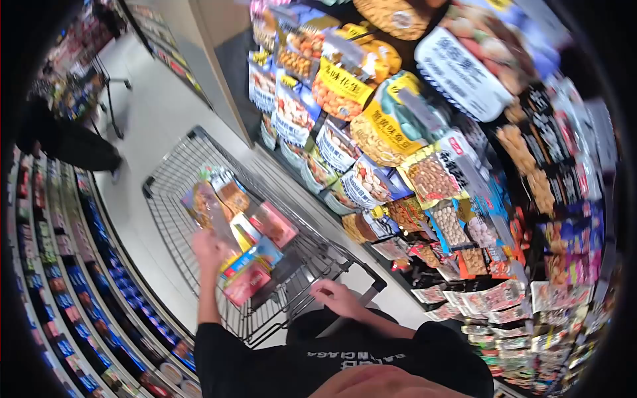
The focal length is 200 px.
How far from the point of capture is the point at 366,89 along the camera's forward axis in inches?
16.54

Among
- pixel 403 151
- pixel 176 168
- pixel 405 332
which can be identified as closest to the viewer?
pixel 405 332

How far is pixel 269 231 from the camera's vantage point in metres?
0.90

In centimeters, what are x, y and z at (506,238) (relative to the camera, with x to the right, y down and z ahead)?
(41.4, 6.7, 29.8)

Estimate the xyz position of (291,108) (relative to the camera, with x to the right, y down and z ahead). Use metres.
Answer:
(-0.100, -0.384, 0.714)

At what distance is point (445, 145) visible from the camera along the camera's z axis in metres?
0.37

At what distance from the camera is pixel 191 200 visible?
0.83 meters

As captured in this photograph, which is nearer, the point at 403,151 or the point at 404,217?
the point at 403,151

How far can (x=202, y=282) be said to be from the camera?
0.42 meters

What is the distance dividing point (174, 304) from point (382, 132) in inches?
73.63

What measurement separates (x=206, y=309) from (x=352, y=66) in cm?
68.2

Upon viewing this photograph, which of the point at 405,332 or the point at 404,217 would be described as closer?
the point at 405,332

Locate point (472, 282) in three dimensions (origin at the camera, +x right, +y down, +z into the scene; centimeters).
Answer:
(57.2, 27.7, 55.6)

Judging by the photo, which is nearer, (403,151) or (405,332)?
(405,332)

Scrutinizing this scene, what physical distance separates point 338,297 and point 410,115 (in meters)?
0.44

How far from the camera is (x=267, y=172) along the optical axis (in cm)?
139.4

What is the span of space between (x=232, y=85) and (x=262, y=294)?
103.4 centimetres

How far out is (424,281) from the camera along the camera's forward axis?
3.635ft

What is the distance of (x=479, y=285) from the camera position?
1.713 ft

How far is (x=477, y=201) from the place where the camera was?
387 millimetres

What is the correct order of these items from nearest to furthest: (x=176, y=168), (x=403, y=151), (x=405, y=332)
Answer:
(x=405, y=332) → (x=403, y=151) → (x=176, y=168)

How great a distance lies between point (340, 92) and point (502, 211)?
1.670 ft

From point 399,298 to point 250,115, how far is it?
82.76 inches
